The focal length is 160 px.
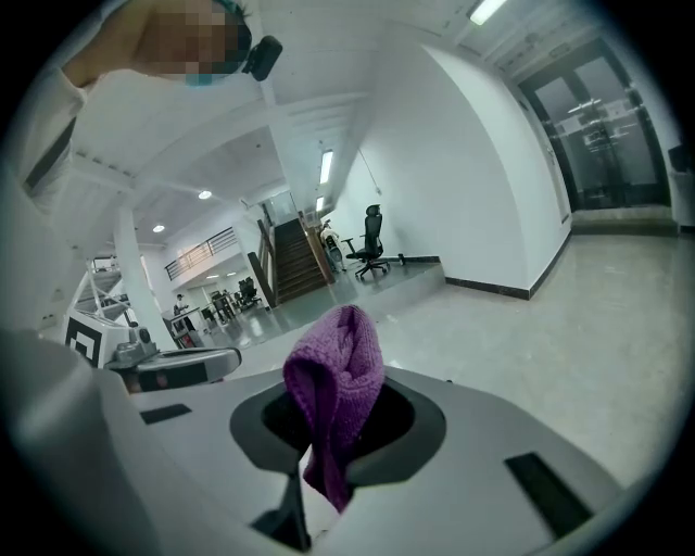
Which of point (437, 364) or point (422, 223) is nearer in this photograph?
point (437, 364)

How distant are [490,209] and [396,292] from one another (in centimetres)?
119.8

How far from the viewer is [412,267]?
7.198 ft

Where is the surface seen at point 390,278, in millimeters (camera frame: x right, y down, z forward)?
(608, -41, 2103)

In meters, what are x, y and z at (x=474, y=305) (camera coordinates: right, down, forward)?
(1.158, 0.214, 1.231)

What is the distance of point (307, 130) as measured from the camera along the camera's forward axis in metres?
2.000

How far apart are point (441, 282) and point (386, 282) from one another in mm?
700

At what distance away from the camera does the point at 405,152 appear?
1.529 m

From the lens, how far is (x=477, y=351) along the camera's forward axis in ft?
2.647

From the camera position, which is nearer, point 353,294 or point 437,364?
point 437,364

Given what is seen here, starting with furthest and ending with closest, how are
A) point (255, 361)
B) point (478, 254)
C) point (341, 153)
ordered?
point (341, 153), point (255, 361), point (478, 254)

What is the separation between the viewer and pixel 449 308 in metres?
1.377

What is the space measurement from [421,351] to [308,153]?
139.59 inches

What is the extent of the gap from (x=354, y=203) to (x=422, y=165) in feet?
8.060

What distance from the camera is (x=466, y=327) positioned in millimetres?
1047

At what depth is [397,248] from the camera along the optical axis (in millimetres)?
2733

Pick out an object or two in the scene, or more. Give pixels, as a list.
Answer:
- cloth [335, 400]

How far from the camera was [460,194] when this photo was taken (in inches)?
46.74
